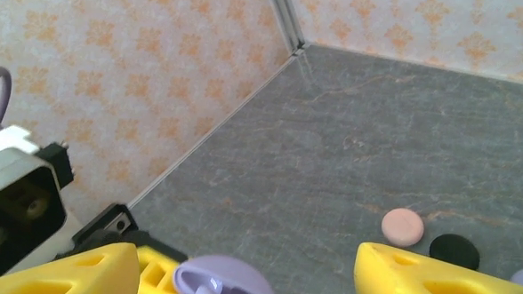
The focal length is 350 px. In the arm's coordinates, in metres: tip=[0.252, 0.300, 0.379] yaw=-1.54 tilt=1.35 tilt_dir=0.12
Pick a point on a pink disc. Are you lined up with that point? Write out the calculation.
Pink disc: pixel (402, 226)
Going straight down, the gripper lands: below the image
Offset right in the image: about 0.072 m
Offset up in the image: about 0.206 m
Image right, in the arm's axes = (cos(yaw), sin(yaw)) = (cos(-1.54), sin(-1.54)) = (0.031, -1.000)
Image up, in the arm's axes = (-sin(yaw), cos(yaw)) = (1.000, 0.031)
Move = offset right * image right + offset up * image up = 0.072 * (0.031, -1.000) + 0.206 * (1.000, 0.031) = (0.208, -0.066) m
Goal = tip + move = (0.252, 0.300) + (0.208, -0.066) = (0.460, 0.234) m
Length of the move = sqrt(0.208^2 + (-0.066)^2) = 0.218 m
Lined up (within 0.02 m)? 0.218 >= 0.02, so no
